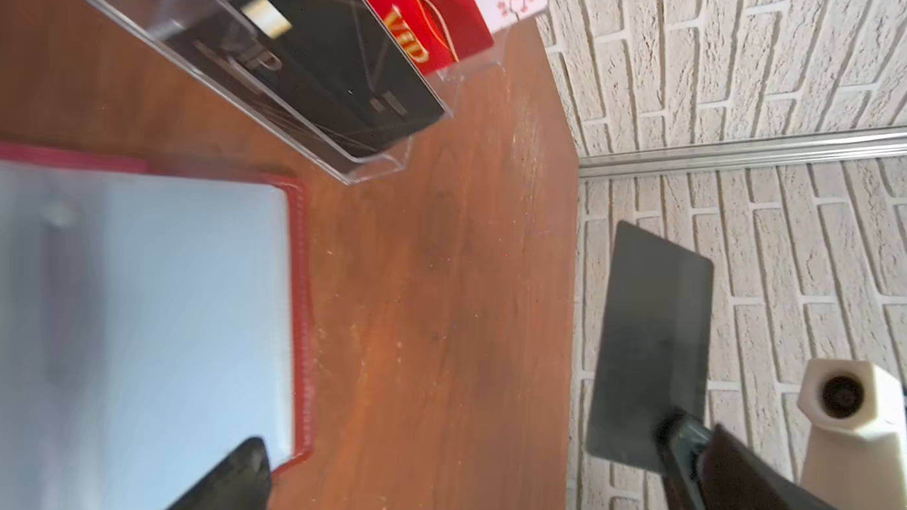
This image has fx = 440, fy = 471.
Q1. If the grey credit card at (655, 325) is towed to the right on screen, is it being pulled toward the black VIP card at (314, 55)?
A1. no

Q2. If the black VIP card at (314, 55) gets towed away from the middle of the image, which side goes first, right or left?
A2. left

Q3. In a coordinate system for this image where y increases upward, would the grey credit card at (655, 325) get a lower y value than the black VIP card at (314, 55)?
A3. yes

